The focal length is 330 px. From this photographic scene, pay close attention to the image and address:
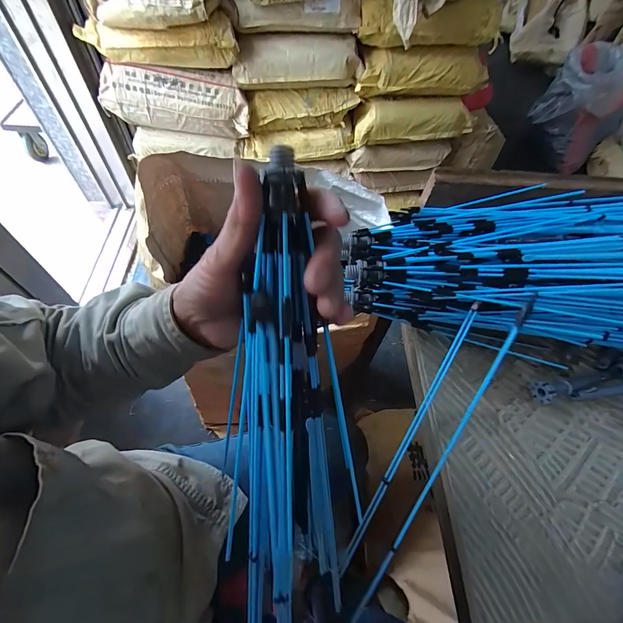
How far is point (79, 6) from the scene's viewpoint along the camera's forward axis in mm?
879

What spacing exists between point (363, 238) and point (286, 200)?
18.1 centimetres

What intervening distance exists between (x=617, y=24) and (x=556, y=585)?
2.544 metres

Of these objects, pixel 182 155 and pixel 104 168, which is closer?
pixel 182 155

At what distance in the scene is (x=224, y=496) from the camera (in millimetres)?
419

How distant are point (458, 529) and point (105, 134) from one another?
1480 millimetres

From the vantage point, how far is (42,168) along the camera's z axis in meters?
1.629

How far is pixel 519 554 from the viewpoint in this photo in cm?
25.5

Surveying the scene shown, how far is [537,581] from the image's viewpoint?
248mm

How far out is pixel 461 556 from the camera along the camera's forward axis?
25.5 cm

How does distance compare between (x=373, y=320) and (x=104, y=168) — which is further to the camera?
(x=104, y=168)

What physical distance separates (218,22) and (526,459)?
124.3 centimetres

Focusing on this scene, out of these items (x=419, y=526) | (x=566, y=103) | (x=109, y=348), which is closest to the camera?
(x=109, y=348)

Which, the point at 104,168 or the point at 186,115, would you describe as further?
the point at 104,168

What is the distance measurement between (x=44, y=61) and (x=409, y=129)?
116.5 centimetres

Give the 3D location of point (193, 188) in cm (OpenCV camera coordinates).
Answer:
(-22.0, -22.9, 61.3)

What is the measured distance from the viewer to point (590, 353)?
1.159 feet

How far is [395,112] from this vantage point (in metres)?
1.146

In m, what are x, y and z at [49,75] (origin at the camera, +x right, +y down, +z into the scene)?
(-0.789, -0.711, 0.993)

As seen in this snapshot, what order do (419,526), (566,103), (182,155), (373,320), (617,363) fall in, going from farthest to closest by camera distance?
(566,103)
(419,526)
(182,155)
(373,320)
(617,363)

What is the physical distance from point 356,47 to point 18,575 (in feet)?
4.334

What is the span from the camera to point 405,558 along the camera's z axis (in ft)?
2.339

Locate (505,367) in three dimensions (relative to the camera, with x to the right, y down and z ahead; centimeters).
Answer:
(20.2, 5.8, 34.3)
